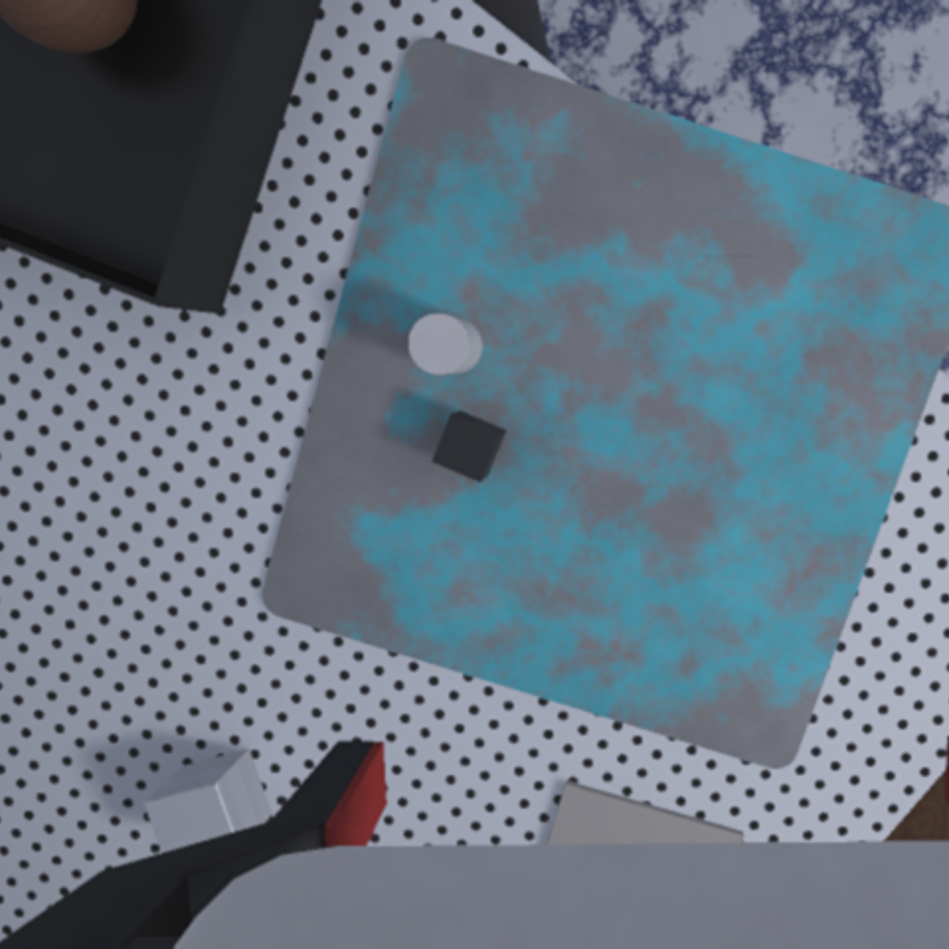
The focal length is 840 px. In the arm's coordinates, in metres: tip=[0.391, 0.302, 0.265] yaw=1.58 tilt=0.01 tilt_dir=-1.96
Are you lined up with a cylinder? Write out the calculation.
Cylinder: at (443, 345)
Spot straight below the gripper: (632, 497)
Offset right in the picture ≈ -0.094 m
Offset up in the picture ≈ 0.084 m
Picture right, in the arm's axes = (cos(yaw), sin(yaw)) = (cos(1.58), sin(1.58)) = (-0.009, 1.000)
Picture up, in the arm's axes = (-sin(yaw), cos(yaw)) = (-1.000, -0.009)
Move = offset right * picture right + offset up * picture up = -0.094 * (-0.009, 1.000) + 0.084 * (-1.000, -0.009) = (-0.083, -0.095) m
Target = tip + move = (0.391, 0.302) + (-0.083, -0.095) = (0.308, 0.207) m
Length of the move = sqrt((-0.083)^2 + (-0.095)^2) = 0.126 m
Lined up (within 0.02 m)? 0.126 >= 0.02, so no
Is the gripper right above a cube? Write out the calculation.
Cube: at (469, 445)
Spot straight below the gripper: (632, 497)
Offset right in the picture ≈ -0.086 m
Offset up in the picture ≈ 0.032 m
Picture right, in the arm's axes = (cos(yaw), sin(yaw)) = (cos(1.58), sin(1.58)) = (-0.009, 1.000)
Picture up, in the arm's axes = (-sin(yaw), cos(yaw)) = (-1.000, -0.009)
Move = offset right * picture right + offset up * picture up = -0.086 * (-0.009, 1.000) + 0.032 * (-1.000, -0.009) = (-0.031, -0.086) m
Target = tip + move = (0.391, 0.302) + (-0.031, -0.086) = (0.360, 0.216) m
Length of the move = sqrt((-0.031)^2 + (-0.086)^2) = 0.091 m
Lined up (within 0.02 m)? 0.091 >= 0.02, so no
